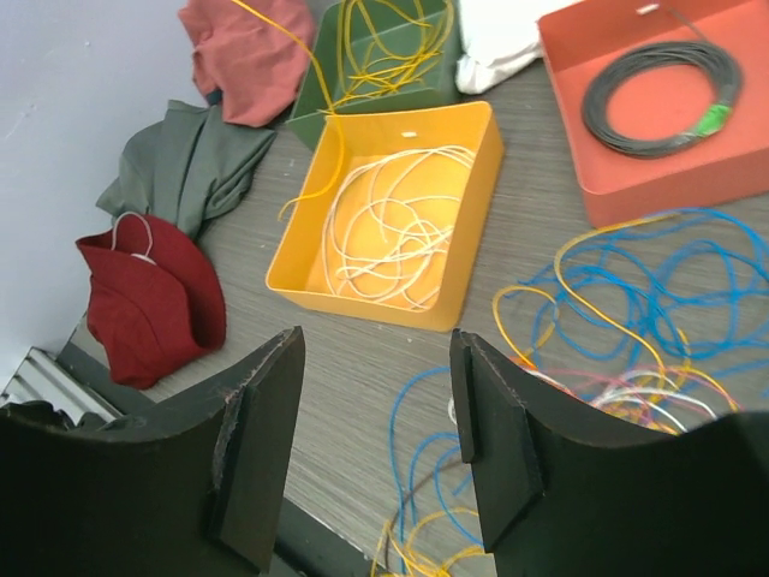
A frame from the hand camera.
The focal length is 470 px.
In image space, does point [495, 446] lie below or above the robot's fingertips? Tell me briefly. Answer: In the image, point [495, 446] is below the robot's fingertips.
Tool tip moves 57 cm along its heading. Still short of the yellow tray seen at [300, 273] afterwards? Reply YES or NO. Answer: NO.
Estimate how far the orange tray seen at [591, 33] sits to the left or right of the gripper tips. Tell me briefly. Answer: Roughly 19.1 cm right.
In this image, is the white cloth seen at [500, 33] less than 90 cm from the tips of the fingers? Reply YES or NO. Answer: YES.
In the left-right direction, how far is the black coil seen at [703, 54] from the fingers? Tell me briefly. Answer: Probably 27.1 cm right.
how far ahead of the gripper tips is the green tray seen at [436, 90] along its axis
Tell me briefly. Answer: 34.5 cm ahead.
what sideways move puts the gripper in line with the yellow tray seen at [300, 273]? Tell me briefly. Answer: 8.7 cm left.
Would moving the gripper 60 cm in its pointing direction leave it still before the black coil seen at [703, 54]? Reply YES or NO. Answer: NO.
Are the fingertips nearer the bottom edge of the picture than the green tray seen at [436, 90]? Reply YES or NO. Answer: YES.
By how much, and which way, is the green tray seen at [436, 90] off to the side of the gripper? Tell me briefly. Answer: It's 4.9 cm right.
